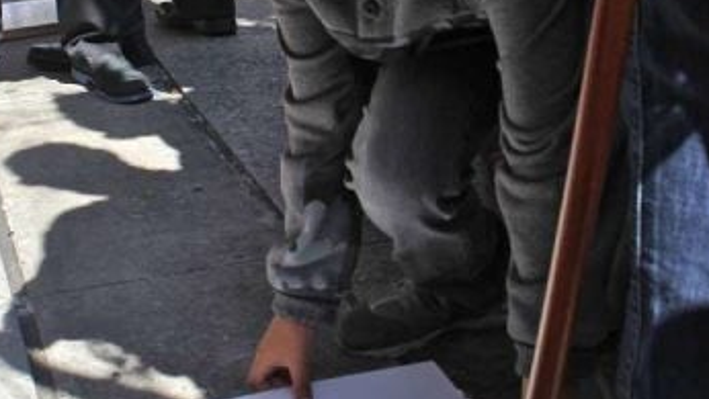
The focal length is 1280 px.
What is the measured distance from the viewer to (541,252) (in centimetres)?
154

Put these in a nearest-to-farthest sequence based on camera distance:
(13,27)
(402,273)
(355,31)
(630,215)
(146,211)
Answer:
(630,215) → (355,31) → (402,273) → (146,211) → (13,27)

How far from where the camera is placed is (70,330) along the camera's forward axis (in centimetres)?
217

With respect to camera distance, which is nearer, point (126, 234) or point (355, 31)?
point (355, 31)

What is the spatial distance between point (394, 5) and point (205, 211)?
43.1 inches

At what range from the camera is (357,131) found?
6.31 ft

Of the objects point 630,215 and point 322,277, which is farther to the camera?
point 322,277

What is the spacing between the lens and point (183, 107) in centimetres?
330

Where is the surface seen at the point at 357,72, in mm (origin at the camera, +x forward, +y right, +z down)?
(1920, 3, -189)

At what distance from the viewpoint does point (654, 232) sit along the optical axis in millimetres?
1196

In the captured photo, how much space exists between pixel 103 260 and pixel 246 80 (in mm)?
1114

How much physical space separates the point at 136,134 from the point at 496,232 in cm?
132

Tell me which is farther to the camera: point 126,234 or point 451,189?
point 126,234

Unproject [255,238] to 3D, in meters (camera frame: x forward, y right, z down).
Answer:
(2.50, -0.19, 0.08)

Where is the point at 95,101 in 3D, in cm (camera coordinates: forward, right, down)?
(340, -70, -27)

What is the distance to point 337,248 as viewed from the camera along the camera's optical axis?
1840 mm

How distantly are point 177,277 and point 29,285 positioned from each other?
280 mm

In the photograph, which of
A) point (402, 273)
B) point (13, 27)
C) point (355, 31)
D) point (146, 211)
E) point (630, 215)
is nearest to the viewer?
point (630, 215)

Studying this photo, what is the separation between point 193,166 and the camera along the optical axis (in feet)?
9.48

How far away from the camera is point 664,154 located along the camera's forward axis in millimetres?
1182

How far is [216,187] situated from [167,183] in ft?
0.40

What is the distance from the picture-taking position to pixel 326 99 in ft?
5.99

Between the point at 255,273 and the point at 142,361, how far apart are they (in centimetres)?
36
